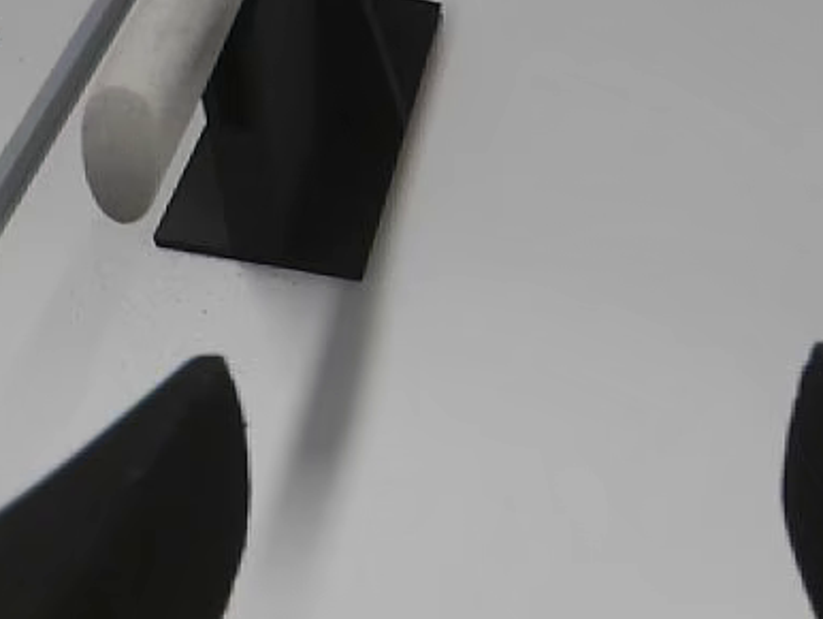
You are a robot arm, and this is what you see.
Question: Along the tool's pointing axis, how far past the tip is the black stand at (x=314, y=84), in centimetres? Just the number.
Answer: 26.5

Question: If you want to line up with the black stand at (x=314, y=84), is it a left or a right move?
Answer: left

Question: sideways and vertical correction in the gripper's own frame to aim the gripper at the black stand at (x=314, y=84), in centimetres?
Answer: left by 7.1; down by 3.9

